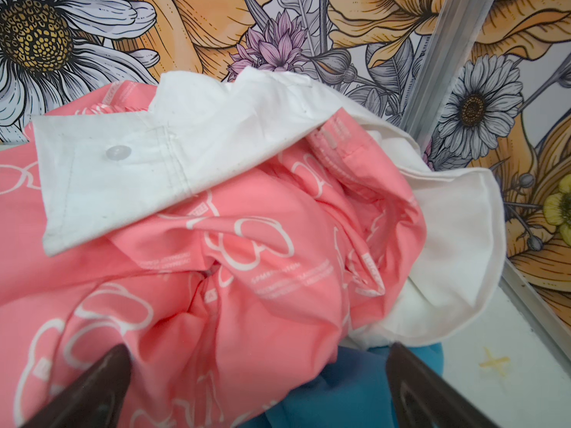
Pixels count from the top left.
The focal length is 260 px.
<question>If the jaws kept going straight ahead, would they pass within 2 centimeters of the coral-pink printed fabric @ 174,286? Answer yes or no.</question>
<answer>no</answer>
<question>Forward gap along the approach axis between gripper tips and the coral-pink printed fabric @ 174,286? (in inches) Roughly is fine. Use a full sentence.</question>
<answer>The remaining forward travel before the fingers are even with the coral-pink printed fabric @ 174,286 is 1 inch.</answer>
